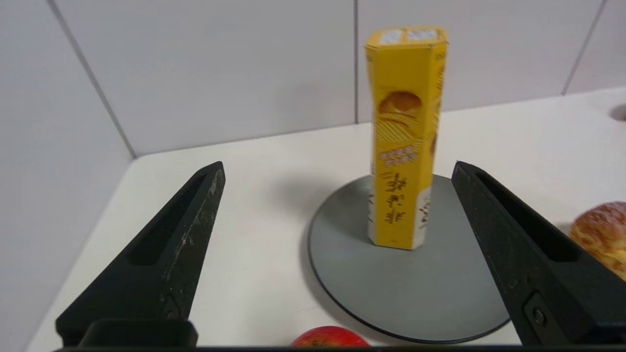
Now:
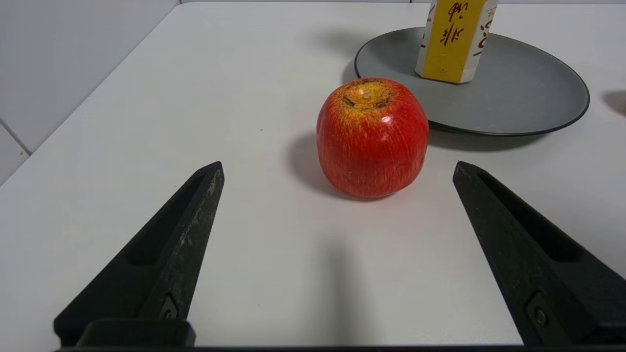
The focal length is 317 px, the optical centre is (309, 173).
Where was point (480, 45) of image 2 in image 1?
[423, 220]
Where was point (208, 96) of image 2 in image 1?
hidden
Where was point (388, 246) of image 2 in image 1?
out of view
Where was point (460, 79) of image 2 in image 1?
[412, 246]
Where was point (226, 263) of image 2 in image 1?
out of view
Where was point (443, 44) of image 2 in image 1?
[388, 222]
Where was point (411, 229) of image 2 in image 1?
out of view
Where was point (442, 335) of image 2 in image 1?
out of view
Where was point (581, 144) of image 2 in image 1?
hidden
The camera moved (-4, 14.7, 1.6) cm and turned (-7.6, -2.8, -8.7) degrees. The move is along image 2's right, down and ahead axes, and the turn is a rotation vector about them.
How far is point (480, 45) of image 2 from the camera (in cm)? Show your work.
Same point in image 1: (423, 220)
Lens distortion: small
Corrected for the turn = (423, 220) rotated by (7.6, 2.8, 8.7) degrees = (434, 196)
Shift in y = 196 − 45 = 151 px
Pixels from centre = 196 − 173 = 23 px
Depth = (focal length × move down − pixels from centre × move ahead) ÷ shift = (317 × 14.7 − 23 × 1.6) ÷ 151 = (4659.9 − 36.8) ÷ 151 = 4623.1 ÷ 151 = 30.6 cm
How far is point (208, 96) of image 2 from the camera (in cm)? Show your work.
Same point in image 1: hidden, so can't triangulate
Depth ≈ 32.9 cm
